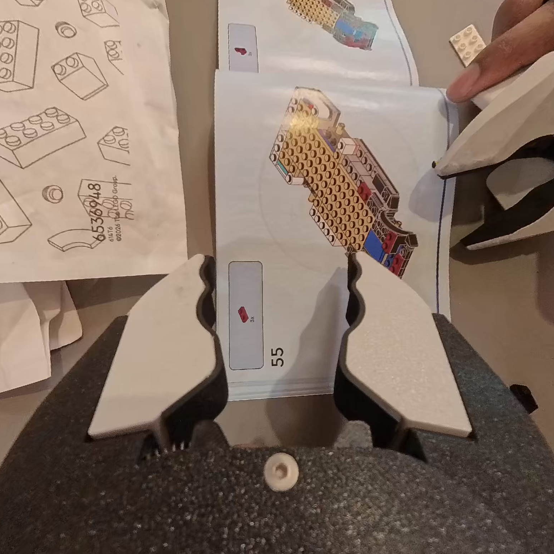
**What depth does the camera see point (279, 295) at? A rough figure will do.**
The depth is 6in.

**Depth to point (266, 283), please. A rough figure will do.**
Estimated at 6in.

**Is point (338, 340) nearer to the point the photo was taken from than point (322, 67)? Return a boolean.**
true

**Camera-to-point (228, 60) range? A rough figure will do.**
7in, roughly.

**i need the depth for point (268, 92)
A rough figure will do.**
Point (268, 92) sits about 5in away.

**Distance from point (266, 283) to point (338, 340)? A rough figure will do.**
Estimated: 2in.

